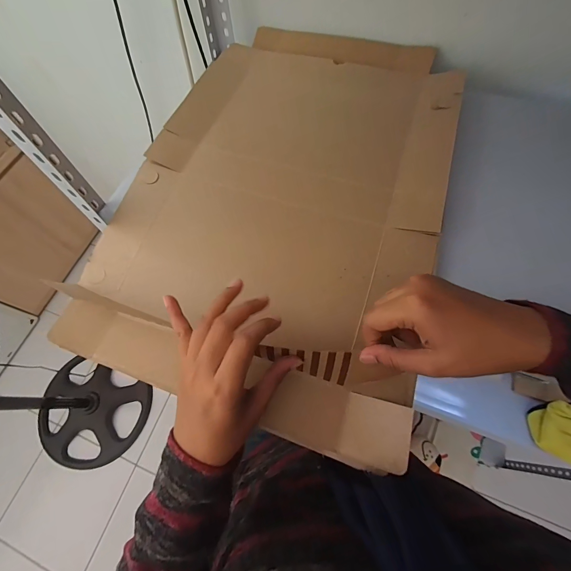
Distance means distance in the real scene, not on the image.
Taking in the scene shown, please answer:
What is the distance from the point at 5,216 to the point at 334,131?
1402mm

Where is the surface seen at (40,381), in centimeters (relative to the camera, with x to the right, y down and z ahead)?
(-123.5, 47.8, 150.5)

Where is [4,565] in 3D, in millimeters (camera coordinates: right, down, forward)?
(-1057, 1046, 1147)

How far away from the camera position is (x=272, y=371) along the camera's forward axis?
259 millimetres

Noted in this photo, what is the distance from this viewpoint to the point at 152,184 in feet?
1.263

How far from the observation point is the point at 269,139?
0.417m

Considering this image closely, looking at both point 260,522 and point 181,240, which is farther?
point 181,240

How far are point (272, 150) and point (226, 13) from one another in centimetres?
28.1

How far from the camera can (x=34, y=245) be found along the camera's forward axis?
4.260 ft

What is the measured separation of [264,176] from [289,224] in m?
0.082

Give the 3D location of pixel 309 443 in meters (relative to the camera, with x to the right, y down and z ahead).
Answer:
(0.022, 0.149, 0.297)

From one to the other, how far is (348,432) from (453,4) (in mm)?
625

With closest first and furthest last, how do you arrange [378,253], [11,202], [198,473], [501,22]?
[198,473]
[378,253]
[501,22]
[11,202]

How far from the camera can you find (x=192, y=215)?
1.231ft

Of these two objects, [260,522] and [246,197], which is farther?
[246,197]

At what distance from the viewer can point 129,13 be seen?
54.7cm

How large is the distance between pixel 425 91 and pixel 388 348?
401 millimetres

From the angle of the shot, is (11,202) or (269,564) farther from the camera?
(11,202)

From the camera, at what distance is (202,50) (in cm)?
54.7

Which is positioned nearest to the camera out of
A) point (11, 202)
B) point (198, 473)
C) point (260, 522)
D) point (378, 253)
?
point (198, 473)

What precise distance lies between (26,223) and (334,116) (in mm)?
1429

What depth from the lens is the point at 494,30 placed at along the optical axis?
1.485 ft

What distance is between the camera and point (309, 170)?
403mm
